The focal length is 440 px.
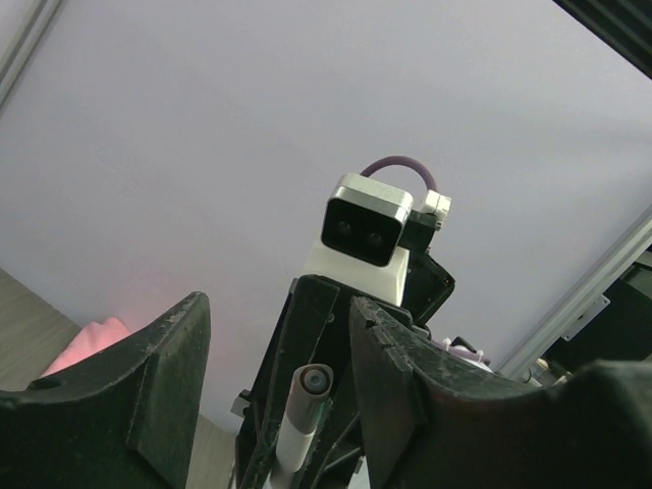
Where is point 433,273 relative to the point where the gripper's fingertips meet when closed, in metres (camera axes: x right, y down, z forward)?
(0.089, 0.001, 0.160)

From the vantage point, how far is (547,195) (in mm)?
784

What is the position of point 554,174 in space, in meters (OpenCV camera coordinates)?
(0.383, -0.117, 0.777)

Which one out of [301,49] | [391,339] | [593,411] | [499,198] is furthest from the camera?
[499,198]

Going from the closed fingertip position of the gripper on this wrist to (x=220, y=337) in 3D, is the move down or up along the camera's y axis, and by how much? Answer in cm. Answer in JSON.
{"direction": "down", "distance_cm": 15.3}

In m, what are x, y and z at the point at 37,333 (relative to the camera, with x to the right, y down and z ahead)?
(-0.476, 0.147, 0.678)

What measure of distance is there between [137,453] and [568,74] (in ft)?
2.807

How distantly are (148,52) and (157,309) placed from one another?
45.1 centimetres

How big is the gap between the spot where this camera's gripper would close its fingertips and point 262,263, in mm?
654

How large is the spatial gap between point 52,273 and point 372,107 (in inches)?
25.87

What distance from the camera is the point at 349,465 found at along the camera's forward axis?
8.93 inches

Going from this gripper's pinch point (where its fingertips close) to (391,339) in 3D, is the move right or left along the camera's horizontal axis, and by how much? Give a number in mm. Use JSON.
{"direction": "right", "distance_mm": 31}

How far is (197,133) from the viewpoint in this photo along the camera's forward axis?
2.446ft

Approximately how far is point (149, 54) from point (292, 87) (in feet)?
0.818

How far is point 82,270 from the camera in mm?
783

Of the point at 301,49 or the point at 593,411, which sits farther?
the point at 301,49

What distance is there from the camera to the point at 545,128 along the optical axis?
76.2cm

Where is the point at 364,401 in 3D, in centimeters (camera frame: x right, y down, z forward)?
(1.0, 4.0, 11.4)

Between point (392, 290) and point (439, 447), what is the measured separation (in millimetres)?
185

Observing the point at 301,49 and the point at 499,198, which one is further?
the point at 499,198

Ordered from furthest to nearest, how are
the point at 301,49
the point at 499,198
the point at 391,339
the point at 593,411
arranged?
1. the point at 499,198
2. the point at 301,49
3. the point at 391,339
4. the point at 593,411

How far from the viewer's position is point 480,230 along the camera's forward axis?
792 mm

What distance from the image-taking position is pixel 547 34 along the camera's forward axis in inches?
28.89

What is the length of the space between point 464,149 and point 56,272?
768mm

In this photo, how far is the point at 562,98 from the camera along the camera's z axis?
2.473 feet

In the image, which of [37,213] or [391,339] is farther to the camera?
[37,213]

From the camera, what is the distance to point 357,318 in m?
0.126
